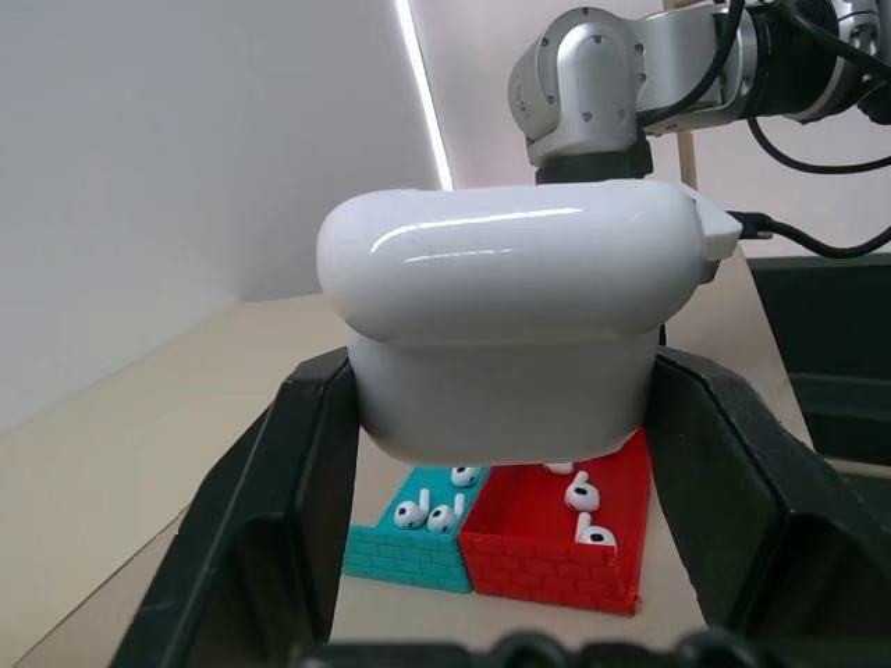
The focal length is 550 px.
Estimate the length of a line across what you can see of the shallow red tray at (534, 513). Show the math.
Actual span: about 8.0 cm
Endpoints: (472, 508), (645, 524)
Span in the image = sqrt((645 - 472)^2 + (524 - 508)^2) = 174 px
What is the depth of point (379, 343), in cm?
7.9
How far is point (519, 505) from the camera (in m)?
0.29
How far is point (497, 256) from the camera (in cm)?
7.1
